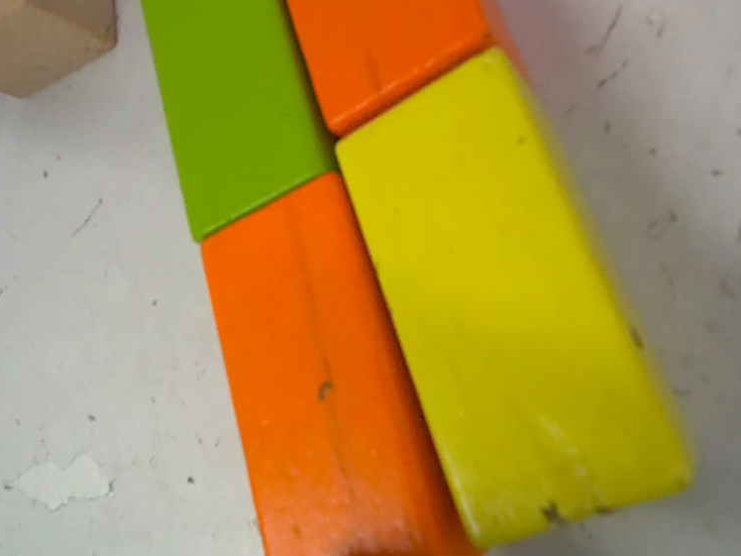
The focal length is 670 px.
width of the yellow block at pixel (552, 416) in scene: 3.0 cm.
